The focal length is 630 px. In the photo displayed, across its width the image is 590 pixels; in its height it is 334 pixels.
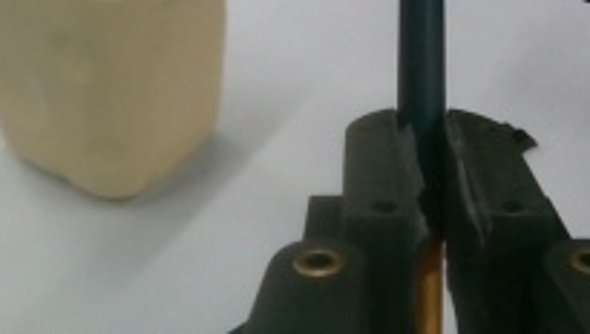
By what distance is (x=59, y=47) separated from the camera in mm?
240

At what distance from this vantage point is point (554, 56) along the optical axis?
1.497ft

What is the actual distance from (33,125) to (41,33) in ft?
0.172

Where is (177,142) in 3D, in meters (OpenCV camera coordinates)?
(-0.054, -0.012, 0.301)

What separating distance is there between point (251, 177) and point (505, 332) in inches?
9.90

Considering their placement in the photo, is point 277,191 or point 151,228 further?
point 277,191

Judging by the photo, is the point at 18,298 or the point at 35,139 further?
the point at 35,139

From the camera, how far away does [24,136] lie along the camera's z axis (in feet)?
0.942

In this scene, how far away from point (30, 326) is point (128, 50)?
11.0cm

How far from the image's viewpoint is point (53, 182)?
304mm

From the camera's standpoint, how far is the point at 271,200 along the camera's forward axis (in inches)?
12.34

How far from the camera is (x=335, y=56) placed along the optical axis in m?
0.414

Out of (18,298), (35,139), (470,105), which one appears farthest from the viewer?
(470,105)

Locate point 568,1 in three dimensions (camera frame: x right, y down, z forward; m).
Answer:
(0.247, -0.149, 0.532)

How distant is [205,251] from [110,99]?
0.079 meters

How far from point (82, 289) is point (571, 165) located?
0.275 m

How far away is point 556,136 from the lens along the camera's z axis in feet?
1.254

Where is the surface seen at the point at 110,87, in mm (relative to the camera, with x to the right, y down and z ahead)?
(-70, -31, 248)

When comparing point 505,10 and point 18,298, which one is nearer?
point 18,298

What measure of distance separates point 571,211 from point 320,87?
16.4cm

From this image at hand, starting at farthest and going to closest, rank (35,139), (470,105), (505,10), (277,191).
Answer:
(505,10), (470,105), (277,191), (35,139)

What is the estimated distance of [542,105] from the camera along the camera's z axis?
405 millimetres

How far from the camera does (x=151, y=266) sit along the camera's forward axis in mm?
276
